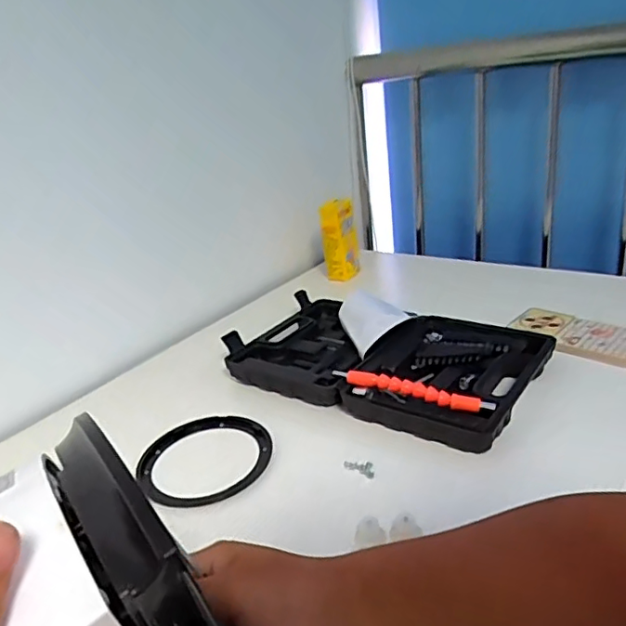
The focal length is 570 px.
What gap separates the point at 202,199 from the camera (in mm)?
1051

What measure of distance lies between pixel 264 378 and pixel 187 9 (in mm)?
668

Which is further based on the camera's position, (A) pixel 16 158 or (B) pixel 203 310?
(B) pixel 203 310

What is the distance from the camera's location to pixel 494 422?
1.778 ft

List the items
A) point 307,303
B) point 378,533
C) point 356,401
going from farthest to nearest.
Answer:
1. point 307,303
2. point 356,401
3. point 378,533

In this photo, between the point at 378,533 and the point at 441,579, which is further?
the point at 378,533

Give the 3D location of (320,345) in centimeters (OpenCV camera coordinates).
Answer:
(1.0, 4.4, 75.5)

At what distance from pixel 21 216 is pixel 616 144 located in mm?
1052

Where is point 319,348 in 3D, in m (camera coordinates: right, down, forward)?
(0.009, 0.046, 0.732)

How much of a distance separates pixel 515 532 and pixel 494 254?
117.7 cm

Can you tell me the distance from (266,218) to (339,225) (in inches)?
6.29

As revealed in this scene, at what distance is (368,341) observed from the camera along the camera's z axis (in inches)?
27.06

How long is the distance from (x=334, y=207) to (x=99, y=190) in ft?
1.47

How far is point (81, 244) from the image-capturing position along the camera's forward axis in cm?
111.2

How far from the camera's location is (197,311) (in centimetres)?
121.0

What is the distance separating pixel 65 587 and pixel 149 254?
1011 millimetres

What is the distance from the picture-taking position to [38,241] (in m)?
1.08

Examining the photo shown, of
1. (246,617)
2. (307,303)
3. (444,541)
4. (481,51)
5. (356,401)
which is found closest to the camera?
(246,617)

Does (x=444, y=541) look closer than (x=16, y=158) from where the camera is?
Yes

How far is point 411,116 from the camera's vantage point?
3.663ft

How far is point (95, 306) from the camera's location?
1.13 meters

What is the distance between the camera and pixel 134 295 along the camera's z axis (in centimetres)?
115.5

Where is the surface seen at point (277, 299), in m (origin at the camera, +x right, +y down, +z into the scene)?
(-0.055, -0.021, 0.871)
